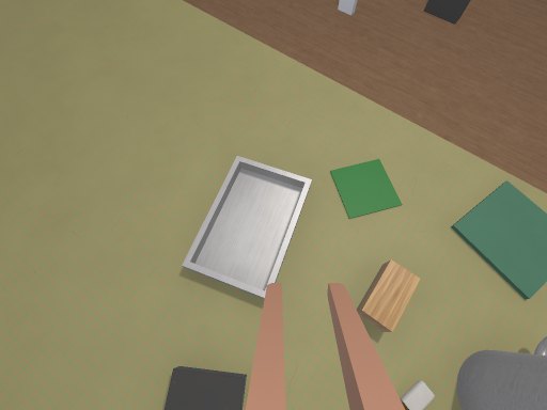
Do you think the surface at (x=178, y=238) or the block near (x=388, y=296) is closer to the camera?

block near (x=388, y=296)

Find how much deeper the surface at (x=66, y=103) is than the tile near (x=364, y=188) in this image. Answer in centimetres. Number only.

6.1

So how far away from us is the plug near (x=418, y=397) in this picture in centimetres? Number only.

26.4

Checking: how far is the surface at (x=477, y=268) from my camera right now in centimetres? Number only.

32.0

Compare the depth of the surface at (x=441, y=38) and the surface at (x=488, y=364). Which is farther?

surface at (x=441, y=38)

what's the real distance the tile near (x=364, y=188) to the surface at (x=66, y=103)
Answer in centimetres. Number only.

44.5

